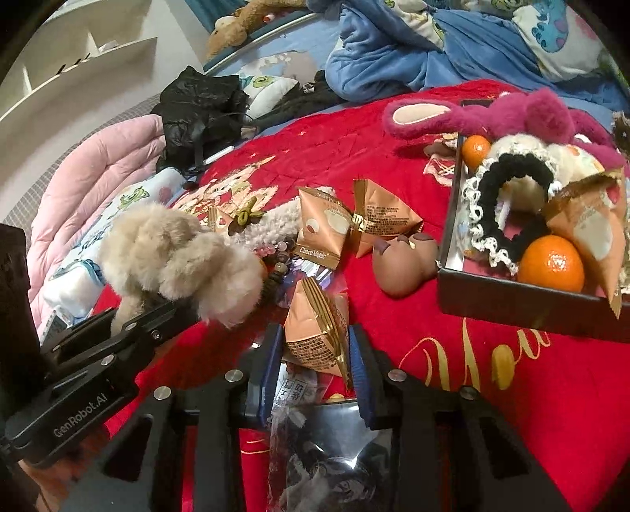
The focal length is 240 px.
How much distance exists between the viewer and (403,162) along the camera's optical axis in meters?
0.242

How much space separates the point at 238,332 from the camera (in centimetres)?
16.8

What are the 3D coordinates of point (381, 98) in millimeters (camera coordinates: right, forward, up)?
(199, 569, 497)

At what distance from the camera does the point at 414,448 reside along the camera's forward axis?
4.6 centimetres

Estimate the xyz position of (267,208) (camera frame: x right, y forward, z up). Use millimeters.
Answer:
(-59, 302, 76)

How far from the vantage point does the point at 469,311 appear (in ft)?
0.337

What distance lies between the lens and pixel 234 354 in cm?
15.4

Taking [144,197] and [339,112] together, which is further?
[144,197]

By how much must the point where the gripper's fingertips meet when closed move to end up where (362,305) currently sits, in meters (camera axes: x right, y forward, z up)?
(0.028, 0.013, 0.014)

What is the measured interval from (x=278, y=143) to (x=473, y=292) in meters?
0.562

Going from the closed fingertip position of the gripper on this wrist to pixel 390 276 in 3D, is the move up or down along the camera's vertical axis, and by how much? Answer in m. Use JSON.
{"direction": "up", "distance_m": 0.031}

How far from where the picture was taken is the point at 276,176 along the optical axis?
0.376 metres

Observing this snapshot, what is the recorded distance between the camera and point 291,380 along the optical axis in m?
0.122

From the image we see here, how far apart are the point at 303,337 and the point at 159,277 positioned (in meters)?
0.076

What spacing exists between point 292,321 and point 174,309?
0.208 feet

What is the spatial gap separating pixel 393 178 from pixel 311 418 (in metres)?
0.224

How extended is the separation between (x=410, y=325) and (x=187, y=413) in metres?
0.112

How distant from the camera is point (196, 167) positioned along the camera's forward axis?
0.791 meters

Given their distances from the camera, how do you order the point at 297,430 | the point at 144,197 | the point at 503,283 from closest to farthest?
the point at 503,283, the point at 297,430, the point at 144,197

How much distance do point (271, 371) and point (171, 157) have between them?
3.432ft

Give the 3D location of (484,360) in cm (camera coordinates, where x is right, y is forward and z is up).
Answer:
(8.1, 8.8, -4.4)

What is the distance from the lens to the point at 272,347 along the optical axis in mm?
97

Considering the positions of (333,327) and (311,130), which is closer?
(333,327)

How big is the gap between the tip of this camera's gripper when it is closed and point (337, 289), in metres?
0.037

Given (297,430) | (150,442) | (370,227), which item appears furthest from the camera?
(370,227)

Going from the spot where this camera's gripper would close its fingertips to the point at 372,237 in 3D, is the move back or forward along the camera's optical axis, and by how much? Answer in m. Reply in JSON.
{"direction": "forward", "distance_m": 0.031}
